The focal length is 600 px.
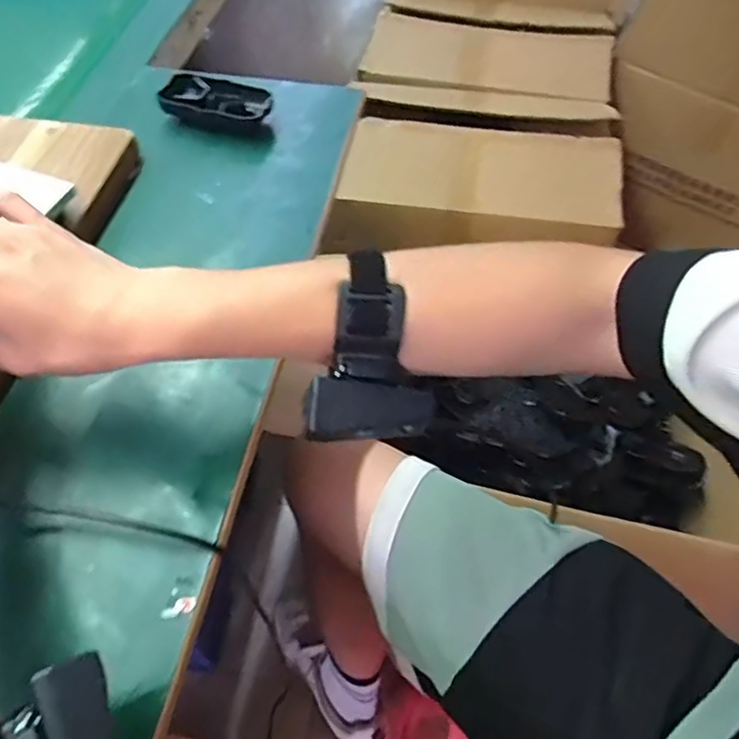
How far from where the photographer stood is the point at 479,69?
4.512ft

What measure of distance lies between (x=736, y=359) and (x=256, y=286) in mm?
226

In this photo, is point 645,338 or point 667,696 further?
point 667,696

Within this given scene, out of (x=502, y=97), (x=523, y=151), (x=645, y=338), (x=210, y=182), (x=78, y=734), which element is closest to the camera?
(x=78, y=734)

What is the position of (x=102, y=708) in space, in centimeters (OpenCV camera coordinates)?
(-11.9, 15.0, 25.8)

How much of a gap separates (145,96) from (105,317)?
1.239 ft

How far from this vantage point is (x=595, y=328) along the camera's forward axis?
1.073ft

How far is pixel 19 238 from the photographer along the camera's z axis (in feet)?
0.998

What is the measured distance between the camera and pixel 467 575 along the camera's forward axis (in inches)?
20.35

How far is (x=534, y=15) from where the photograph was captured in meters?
1.425

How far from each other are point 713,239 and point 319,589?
1325mm

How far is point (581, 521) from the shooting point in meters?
0.745

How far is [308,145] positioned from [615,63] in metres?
1.066

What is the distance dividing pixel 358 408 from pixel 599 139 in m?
0.987

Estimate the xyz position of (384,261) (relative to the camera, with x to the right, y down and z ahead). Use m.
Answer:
(0.007, -0.060, 0.332)

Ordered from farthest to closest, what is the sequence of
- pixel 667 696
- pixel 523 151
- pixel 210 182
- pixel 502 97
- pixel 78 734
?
pixel 502 97 → pixel 523 151 → pixel 210 182 → pixel 667 696 → pixel 78 734

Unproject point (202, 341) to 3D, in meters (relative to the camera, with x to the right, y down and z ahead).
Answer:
(-0.091, -0.015, 0.315)

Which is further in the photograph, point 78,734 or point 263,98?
point 263,98

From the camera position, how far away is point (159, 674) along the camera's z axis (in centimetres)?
31.5

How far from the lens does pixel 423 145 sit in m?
1.093

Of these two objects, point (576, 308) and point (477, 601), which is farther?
point (477, 601)

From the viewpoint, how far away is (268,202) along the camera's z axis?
0.526m

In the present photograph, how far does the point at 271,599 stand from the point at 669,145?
1.279 metres
